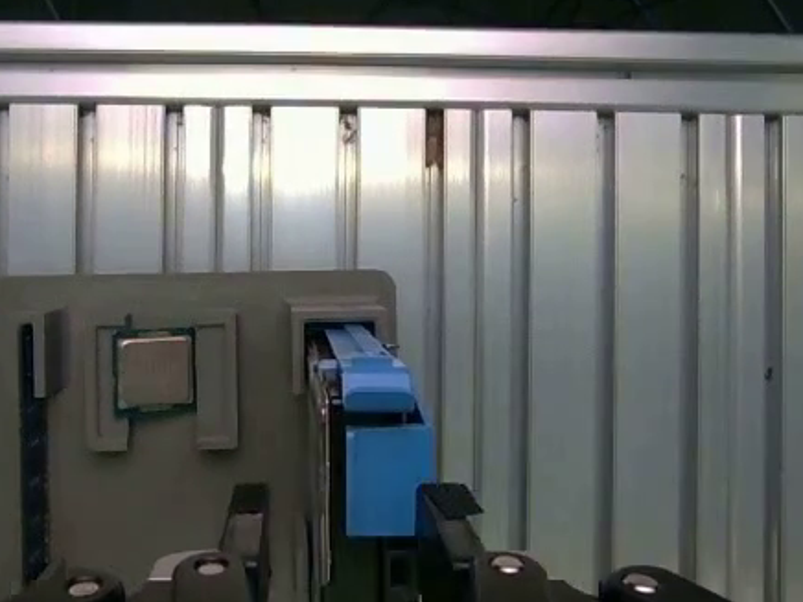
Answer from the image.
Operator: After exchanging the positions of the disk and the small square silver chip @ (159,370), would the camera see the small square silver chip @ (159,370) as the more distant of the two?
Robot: No
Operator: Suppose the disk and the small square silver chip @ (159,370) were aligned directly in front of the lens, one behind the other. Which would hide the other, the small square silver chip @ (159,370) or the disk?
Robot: The disk
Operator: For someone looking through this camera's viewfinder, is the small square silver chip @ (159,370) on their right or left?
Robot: Left
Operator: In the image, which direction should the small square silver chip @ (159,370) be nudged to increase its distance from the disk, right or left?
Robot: Left
